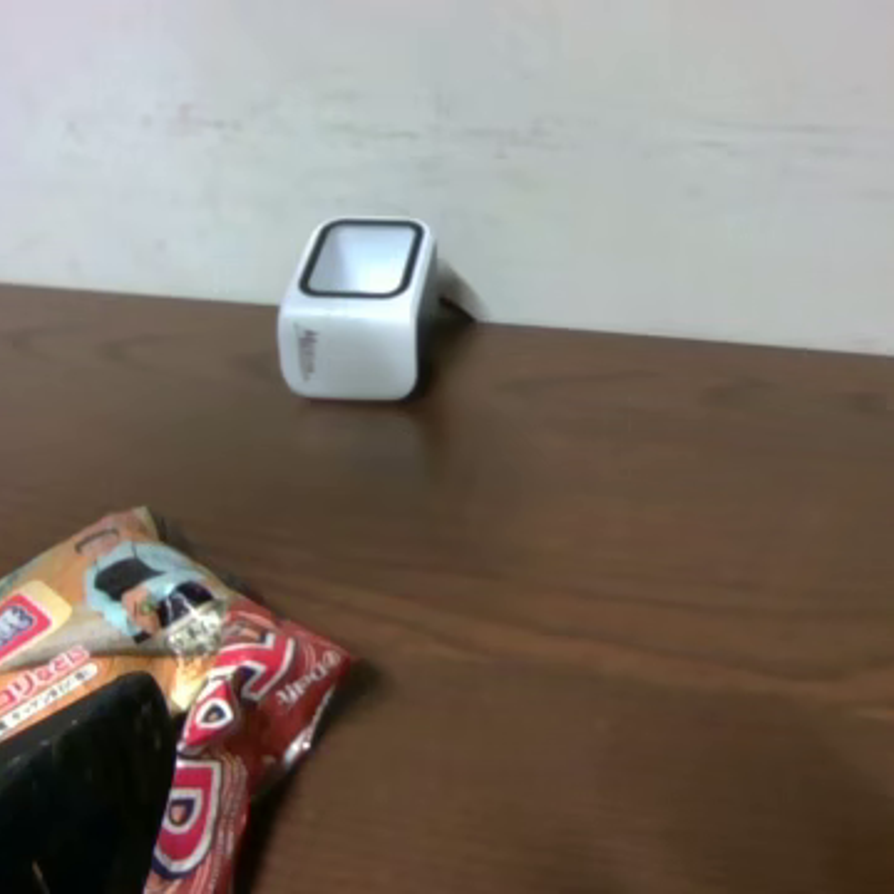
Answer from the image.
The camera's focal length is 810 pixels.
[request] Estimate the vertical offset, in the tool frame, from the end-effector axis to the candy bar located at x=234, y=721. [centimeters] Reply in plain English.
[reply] For the arm to point straight at the candy bar located at x=234, y=721, its up/down shift in gripper coordinates is 10.8 centimetres down.
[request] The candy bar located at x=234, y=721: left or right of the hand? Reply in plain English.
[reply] The lateral correction needed for the candy bar located at x=234, y=721 is to the left.
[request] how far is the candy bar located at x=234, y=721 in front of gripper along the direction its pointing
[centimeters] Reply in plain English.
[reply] Measured along the approach axis, the fingertips are short of the candy bar located at x=234, y=721 by 11.5 centimetres.
